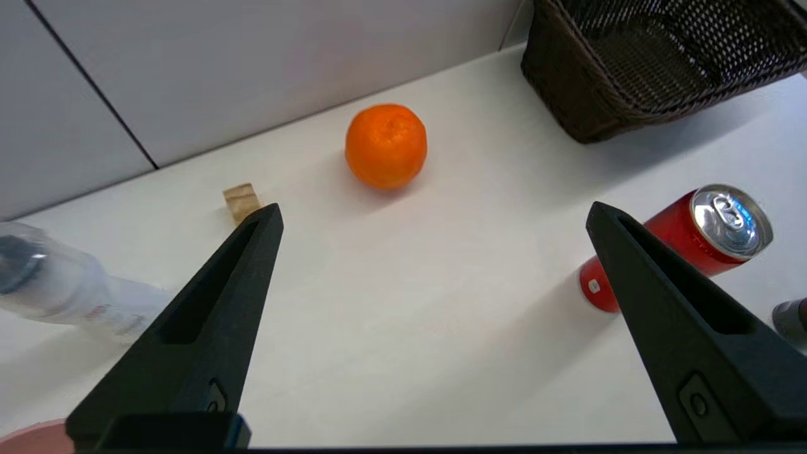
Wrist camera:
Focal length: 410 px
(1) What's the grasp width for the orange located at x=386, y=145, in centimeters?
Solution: About 7.2 centimeters.
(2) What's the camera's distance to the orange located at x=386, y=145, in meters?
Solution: About 0.344 meters.
